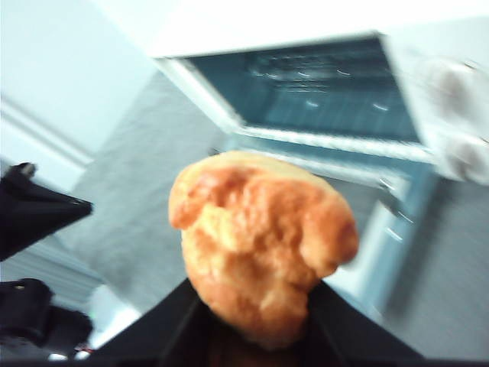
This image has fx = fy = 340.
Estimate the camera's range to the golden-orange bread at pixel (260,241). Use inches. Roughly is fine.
Approx. 3 inches

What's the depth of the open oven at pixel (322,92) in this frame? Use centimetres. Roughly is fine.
Approx. 48 centimetres

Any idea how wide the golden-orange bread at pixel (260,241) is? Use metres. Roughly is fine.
Approx. 0.04 metres

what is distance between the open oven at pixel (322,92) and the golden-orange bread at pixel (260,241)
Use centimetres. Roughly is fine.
Approx. 43 centimetres

